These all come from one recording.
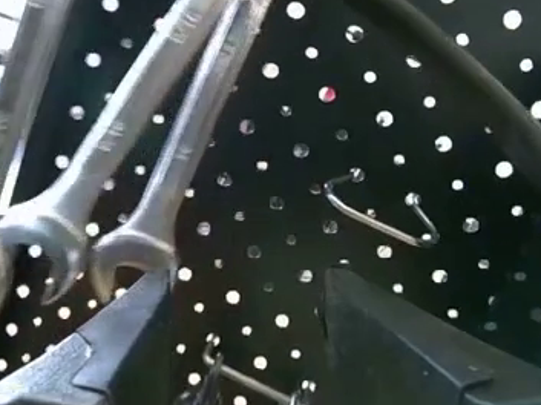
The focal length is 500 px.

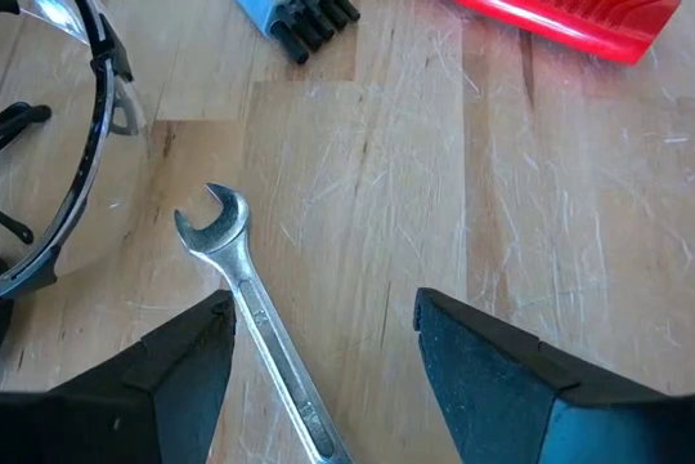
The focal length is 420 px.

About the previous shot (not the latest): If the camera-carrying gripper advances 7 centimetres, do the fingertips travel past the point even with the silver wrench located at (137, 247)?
Yep

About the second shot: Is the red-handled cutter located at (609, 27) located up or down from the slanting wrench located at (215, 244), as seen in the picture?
Up

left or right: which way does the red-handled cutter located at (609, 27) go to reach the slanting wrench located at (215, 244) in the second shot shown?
Left

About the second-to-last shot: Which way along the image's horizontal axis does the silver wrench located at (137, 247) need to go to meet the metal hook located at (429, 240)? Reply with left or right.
Right

